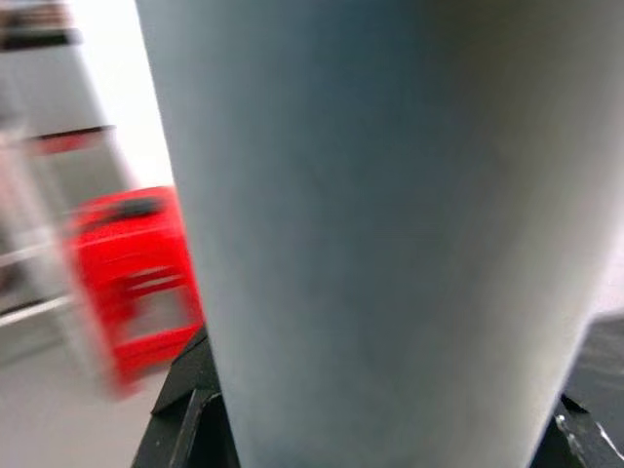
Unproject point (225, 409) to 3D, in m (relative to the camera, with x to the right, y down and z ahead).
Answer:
(-0.015, 0.030, 0.065)

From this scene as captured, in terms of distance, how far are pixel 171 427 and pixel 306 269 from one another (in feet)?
0.124

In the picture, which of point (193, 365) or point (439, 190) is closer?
point (439, 190)

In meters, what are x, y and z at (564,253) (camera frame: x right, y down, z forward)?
(0.029, 0.003, 0.047)

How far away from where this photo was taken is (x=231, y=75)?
0.127ft

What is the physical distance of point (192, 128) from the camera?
43 mm

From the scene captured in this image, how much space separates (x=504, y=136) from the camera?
0.039 meters

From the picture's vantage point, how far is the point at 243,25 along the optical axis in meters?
0.036

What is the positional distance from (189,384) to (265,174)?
0.139ft

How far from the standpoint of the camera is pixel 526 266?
0.046 m

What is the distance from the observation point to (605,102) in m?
0.040

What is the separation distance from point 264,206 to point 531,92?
0.093 ft

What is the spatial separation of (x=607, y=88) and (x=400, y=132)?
0.069 feet

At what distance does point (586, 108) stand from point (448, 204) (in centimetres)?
1.6

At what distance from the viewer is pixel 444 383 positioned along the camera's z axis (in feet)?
0.172

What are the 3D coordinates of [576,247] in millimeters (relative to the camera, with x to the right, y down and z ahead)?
(31, 2, 47)

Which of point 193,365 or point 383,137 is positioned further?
point 193,365

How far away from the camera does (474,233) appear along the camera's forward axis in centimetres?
4.3

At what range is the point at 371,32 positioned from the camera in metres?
0.035

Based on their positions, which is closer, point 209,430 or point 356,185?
point 356,185
